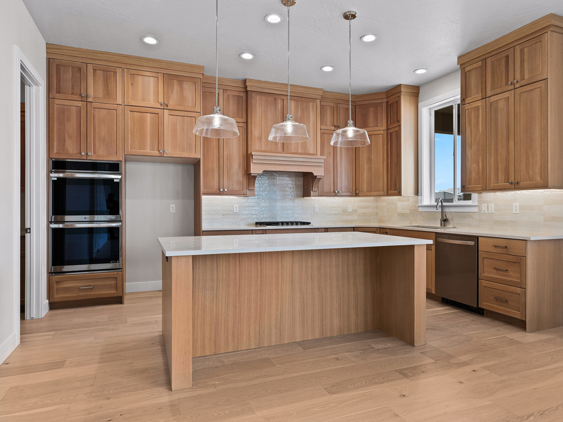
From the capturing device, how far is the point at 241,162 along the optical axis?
5.01 metres

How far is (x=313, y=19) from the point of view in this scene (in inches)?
131

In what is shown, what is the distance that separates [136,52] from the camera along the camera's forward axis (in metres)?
4.14

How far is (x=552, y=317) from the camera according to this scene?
10.8 feet

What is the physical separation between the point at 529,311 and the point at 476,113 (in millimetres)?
2084

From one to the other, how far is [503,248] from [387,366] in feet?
5.73

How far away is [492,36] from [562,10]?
59cm

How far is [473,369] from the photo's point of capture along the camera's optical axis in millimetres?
2440

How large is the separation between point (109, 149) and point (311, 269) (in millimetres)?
2698

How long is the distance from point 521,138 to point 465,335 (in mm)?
1927

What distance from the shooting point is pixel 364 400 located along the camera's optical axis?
2.06 meters

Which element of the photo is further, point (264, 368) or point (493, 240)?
point (493, 240)

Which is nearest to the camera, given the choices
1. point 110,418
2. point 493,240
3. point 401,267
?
point 110,418

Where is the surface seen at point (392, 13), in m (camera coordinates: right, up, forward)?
(0.97, 1.72, 3.23)

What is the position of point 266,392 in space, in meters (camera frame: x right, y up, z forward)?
(-0.09, -1.06, 2.19)

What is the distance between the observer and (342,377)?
7.74ft

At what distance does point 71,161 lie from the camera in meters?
4.01

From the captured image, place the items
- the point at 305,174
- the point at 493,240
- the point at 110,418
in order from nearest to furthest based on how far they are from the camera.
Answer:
1. the point at 110,418
2. the point at 493,240
3. the point at 305,174

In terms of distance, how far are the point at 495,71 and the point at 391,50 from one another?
3.51 feet

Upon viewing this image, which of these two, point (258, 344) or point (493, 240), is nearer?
point (258, 344)

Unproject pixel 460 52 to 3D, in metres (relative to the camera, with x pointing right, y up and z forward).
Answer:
(1.96, 1.74, 4.05)

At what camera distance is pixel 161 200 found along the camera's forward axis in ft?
16.2

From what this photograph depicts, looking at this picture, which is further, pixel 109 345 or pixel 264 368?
pixel 109 345
